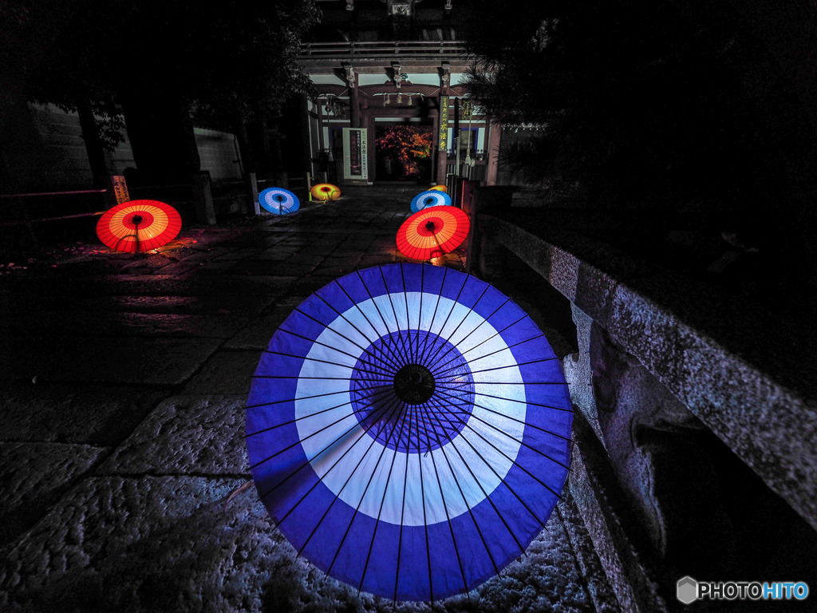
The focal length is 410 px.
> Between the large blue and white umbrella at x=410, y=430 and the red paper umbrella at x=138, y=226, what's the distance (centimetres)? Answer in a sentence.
In the real scene, the large blue and white umbrella at x=410, y=430 and the red paper umbrella at x=138, y=226 are separated by 500.1 centimetres, point to point.
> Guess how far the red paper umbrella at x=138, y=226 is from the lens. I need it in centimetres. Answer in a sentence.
The z-distance from the camera to the red paper umbrella at x=138, y=226 is 491.7 centimetres.
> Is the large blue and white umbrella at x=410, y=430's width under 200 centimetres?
yes
